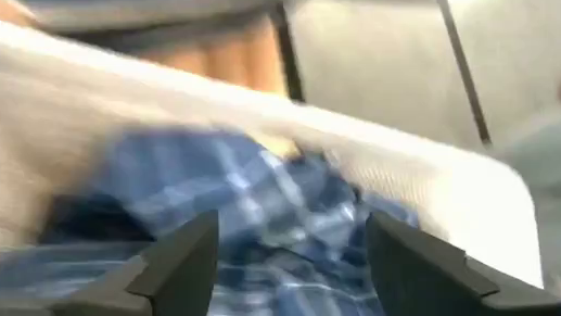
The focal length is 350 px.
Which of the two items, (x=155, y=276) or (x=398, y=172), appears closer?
(x=155, y=276)

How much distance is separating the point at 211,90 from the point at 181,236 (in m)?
0.103

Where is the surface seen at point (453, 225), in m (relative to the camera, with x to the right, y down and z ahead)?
(0.102, 0.040, 0.212)

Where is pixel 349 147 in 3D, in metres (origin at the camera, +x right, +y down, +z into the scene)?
(0.037, -0.006, 0.191)

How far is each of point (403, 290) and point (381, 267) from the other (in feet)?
0.037

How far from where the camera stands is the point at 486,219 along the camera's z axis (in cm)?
21.0

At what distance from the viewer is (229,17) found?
0.999 feet

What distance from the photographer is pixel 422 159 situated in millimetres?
198

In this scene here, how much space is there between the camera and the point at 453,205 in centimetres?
21.4

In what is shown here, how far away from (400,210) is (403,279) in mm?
142

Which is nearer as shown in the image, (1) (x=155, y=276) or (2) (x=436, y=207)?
(1) (x=155, y=276)

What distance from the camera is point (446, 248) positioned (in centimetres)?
7.9

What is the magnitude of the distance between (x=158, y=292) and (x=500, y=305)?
0.055 m

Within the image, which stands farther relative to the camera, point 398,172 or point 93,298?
point 398,172

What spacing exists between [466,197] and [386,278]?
149mm

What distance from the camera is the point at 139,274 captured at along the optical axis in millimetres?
64

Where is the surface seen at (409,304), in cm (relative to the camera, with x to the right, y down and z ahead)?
(2.9, 3.3, 7.9)

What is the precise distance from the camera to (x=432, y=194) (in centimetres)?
21.5

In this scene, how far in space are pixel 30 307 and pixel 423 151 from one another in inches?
7.70

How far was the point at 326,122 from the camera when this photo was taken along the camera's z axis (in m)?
0.182

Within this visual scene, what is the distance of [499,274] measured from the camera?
67 millimetres
